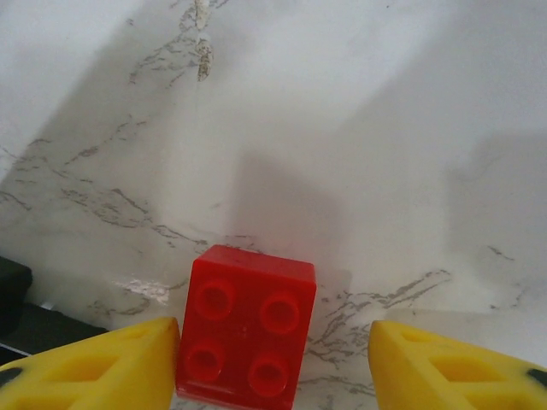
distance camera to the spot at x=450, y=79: 9.2 cm.
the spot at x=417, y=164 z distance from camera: 9.5 cm.
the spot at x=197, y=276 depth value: 8.6 cm.
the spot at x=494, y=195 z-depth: 9.4 cm.
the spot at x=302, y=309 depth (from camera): 8.4 cm.
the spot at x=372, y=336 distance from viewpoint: 9.3 cm.
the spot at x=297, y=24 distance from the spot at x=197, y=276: 7.5 cm.
